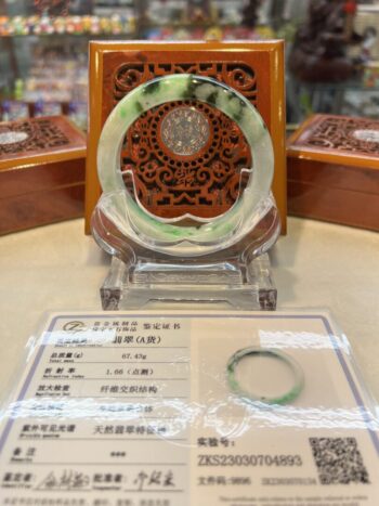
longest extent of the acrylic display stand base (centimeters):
7.3
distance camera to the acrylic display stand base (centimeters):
33.9
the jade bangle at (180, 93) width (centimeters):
7.3
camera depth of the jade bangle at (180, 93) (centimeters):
32.3
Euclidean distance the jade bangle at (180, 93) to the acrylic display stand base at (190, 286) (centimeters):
8.0
